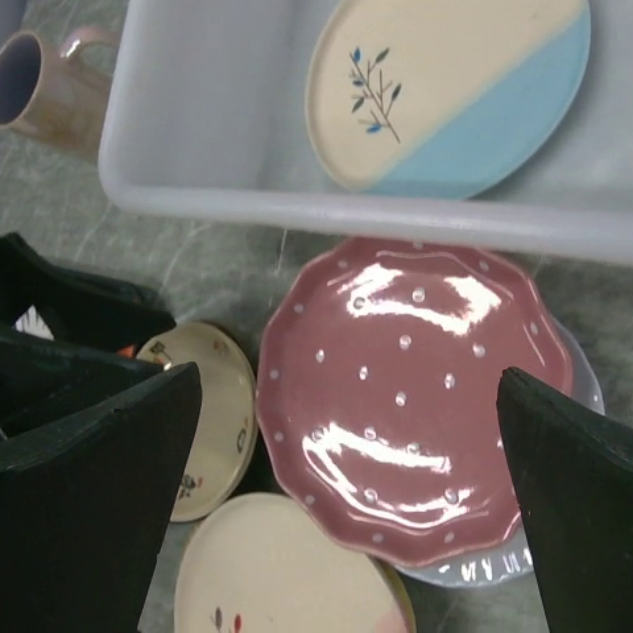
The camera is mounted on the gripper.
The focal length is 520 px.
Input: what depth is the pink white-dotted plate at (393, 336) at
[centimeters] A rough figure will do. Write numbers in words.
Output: Thirty-two centimetres
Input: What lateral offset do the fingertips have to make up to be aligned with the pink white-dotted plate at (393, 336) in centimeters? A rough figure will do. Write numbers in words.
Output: Right two centimetres
